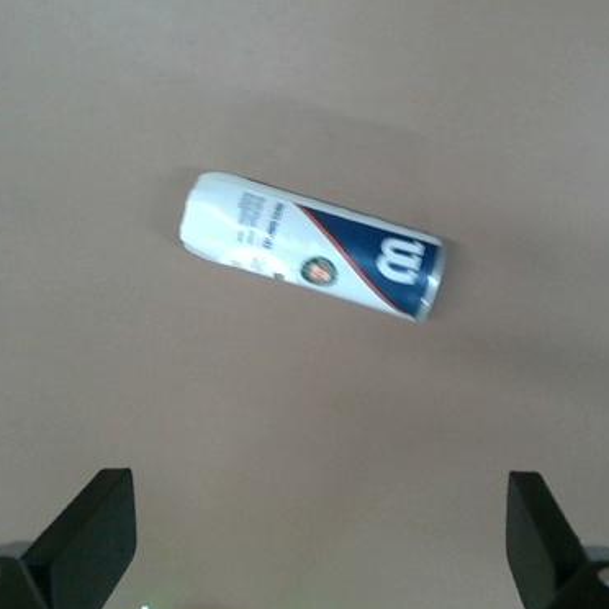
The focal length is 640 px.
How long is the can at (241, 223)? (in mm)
approximately 213 millimetres
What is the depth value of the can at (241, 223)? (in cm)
approximately 50.5 centimetres
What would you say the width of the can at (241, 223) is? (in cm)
approximately 7.0 centimetres
